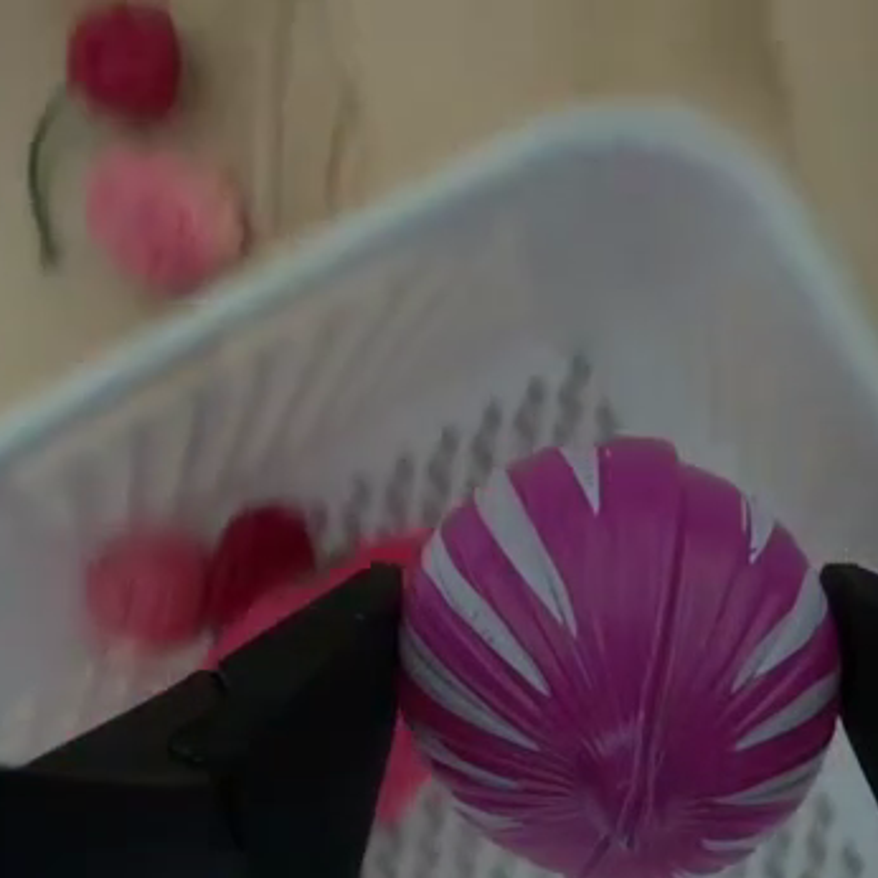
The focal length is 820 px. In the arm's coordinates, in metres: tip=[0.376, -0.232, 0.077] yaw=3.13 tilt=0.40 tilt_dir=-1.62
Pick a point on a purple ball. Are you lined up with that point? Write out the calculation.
Purple ball: at (620, 694)
Going straight down, the gripper lands at: (614, 608)
Offset right in the picture: about -0.002 m
Offset up in the picture: about -0.006 m
Picture right, in the arm's axes = (cos(yaw), sin(yaw)) = (cos(3.13), sin(3.13)) = (-1.000, 0.012)
Picture up, in the arm's axes = (-sin(yaw), cos(yaw)) = (-0.012, -1.000)
Move = offset right * picture right + offset up * picture up = -0.002 * (-1.000, 0.012) + (-0.006) * (-0.012, -1.000) = (0.002, 0.006) m
Target = tip + move = (0.376, -0.232) + (0.002, 0.006) = (0.378, -0.226) m
Distance to move = sqrt(0.002^2 + 0.006^2) = 0.006 m
Lined up (within 0.02 m)? 0.006 < 0.02, so yes
